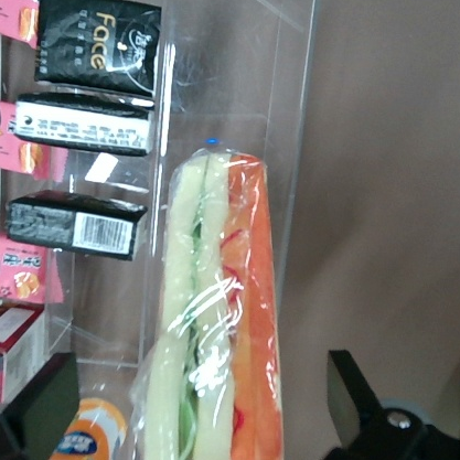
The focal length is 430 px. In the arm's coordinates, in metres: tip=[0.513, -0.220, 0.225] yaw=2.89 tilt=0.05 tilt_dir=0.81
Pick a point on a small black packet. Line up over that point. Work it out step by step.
Small black packet: pixel (97, 43)
Where the gripper would land: (207, 350)
Gap right in the image ~ -0.068 m
Gap up in the image ~ 0.132 m
Image right, in the arm's axes = (cos(yaw), sin(yaw)) = (cos(2.89), sin(2.89)) = (-0.969, 0.249)
Image up, in the arm's axes = (-sin(yaw), cos(yaw)) = (-0.249, -0.969)
Move = gap right * image right + gap up * image up = -0.068 * (-0.969, 0.249) + 0.132 * (-0.249, -0.969) = (0.033, -0.145) m
Goal = tip + move = (0.513, -0.220) + (0.033, -0.145) = (0.546, -0.365) m
Distance to move = sqrt(0.033**2 + (-0.145)**2) = 0.149 m
Lined up already (within 0.02 m)? 0.149 >= 0.02, so no
